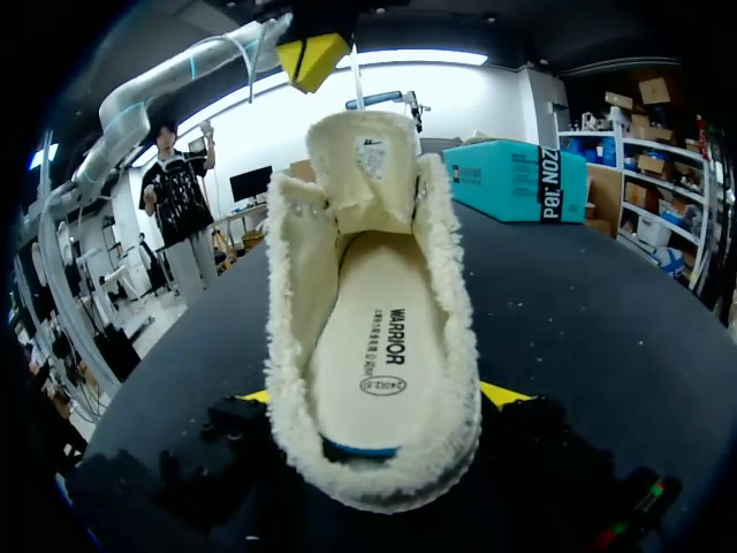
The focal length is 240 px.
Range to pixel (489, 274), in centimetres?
21.2 cm
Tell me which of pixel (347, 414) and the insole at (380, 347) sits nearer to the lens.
Pixel (347, 414)
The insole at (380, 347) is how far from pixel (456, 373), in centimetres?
5.0 cm
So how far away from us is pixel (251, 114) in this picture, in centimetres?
242.1 cm
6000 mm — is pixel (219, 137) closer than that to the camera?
Yep
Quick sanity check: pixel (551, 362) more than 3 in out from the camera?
Yep
